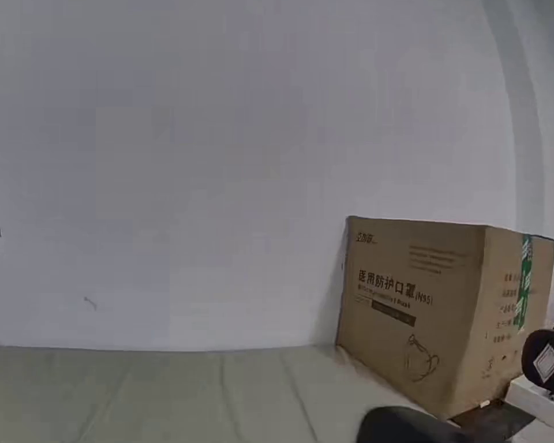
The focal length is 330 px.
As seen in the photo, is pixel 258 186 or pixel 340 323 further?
pixel 340 323

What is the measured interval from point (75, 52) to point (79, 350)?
1.04 metres

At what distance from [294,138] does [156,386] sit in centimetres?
93.7

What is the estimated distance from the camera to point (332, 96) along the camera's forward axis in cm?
124.6

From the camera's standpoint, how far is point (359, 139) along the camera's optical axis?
1296mm

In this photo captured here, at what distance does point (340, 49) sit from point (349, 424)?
1300mm

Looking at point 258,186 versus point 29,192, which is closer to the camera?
point 29,192

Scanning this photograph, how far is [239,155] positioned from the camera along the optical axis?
43.77 inches

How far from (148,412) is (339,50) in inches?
55.82

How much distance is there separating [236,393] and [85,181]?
0.79m

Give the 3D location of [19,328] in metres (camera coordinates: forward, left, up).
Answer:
(0.814, 0.844, -0.357)

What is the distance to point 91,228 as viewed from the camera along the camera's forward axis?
922mm

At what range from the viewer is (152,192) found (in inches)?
39.37

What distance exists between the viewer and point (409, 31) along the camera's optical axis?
140.6 centimetres

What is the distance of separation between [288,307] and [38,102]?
114.4 centimetres

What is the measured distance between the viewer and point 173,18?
1012 millimetres

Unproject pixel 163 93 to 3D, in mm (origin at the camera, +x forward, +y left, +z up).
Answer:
(1007, 352, 440)

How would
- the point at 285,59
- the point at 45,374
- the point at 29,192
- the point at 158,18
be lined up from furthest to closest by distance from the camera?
the point at 285,59 > the point at 158,18 > the point at 29,192 > the point at 45,374

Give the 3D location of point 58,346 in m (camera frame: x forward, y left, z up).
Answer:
(0.869, 0.714, -0.424)

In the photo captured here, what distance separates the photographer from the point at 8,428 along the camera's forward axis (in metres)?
0.41

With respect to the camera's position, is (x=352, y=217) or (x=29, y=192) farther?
(x=352, y=217)

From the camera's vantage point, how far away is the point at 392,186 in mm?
1361

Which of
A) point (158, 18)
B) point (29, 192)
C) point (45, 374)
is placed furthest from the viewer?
point (158, 18)
